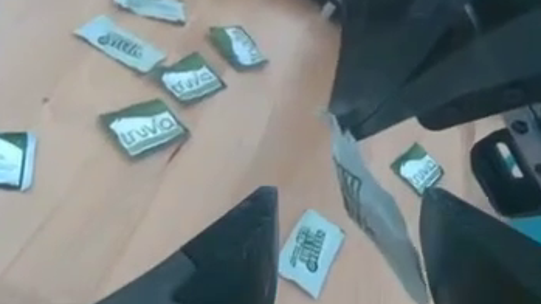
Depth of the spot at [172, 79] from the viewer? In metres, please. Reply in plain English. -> From where the picture was taken, the spot at [172, 79] is about 0.383 metres away.
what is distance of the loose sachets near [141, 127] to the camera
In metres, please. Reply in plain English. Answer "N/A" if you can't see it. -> Looking through the camera, the loose sachets near [141, 127] is about 0.343 metres away.
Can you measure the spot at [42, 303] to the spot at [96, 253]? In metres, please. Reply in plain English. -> From the spot at [42, 303] to the spot at [96, 253] it is 0.037 metres.
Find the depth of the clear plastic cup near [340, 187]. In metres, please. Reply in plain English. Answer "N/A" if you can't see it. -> N/A
